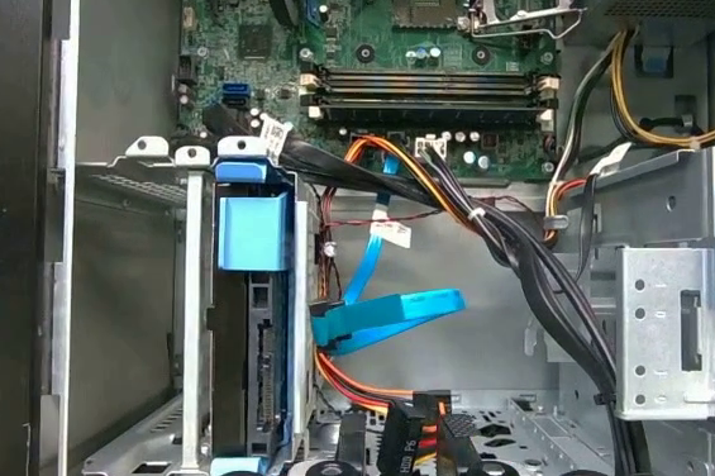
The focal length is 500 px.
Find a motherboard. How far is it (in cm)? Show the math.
Pixel: (351, 47)
Endpoints: (181, 58), (557, 58)
Size in pixels = 557 - 181 = 376 px
Physical size: about 24.0 cm
Depth = focal length * physical size / size in pixels = 500 * 24.0 / 376 = 31.9 cm
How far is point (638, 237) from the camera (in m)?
0.23
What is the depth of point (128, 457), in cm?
19.1
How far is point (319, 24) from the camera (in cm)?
32.3
